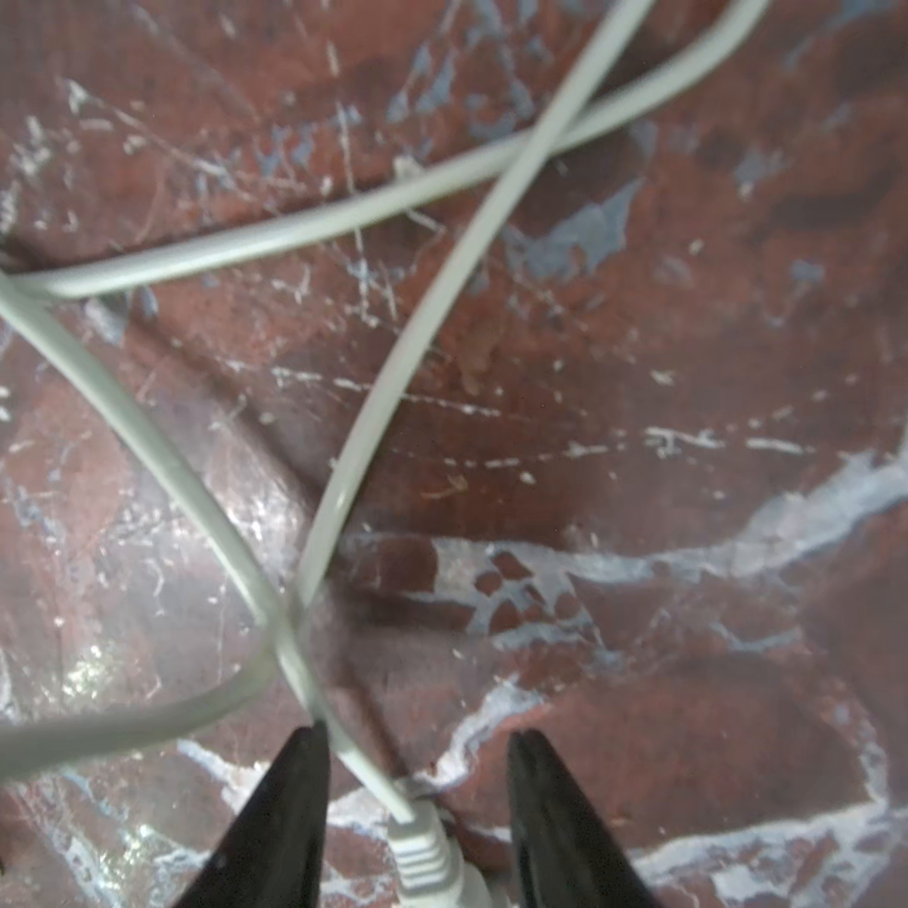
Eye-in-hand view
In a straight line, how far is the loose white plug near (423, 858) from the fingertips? 0.044 meters
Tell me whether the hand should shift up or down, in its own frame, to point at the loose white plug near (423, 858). down
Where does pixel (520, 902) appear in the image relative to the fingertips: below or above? below
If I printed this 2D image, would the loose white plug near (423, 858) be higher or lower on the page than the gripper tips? lower
